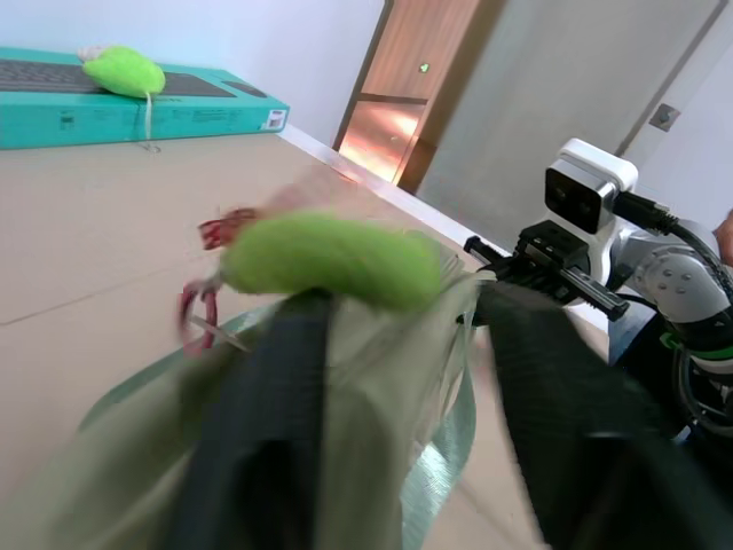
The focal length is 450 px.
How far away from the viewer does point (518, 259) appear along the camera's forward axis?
30.6cm

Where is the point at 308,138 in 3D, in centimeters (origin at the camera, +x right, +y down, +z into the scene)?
(-11.0, -25.4, 82.9)

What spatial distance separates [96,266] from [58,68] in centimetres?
32.2

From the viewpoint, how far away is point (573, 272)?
0.290m

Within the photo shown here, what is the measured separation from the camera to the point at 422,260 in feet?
0.329

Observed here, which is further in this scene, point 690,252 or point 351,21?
point 351,21

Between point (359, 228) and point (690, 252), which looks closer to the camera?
point (359, 228)

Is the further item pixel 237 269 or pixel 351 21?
pixel 351 21

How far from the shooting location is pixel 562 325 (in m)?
0.083

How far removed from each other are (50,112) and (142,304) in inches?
10.11

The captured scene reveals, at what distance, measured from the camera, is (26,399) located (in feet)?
0.789

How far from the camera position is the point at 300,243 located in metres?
0.095

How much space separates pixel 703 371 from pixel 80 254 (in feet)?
1.633

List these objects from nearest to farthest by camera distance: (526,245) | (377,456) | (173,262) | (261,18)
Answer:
(377,456)
(526,245)
(173,262)
(261,18)

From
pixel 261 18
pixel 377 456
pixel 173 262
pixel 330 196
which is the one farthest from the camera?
pixel 261 18

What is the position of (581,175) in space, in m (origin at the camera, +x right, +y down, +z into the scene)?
(0.126, -0.059, 0.266)

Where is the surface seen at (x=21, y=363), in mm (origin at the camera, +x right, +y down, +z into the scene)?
(-201, 51, 256)

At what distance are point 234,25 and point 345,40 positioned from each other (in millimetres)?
376

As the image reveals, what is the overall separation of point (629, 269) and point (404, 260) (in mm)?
304

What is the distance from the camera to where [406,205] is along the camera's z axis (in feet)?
2.467

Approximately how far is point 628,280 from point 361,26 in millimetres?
1004

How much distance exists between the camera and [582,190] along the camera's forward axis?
26.5 centimetres

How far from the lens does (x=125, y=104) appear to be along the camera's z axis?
503 mm
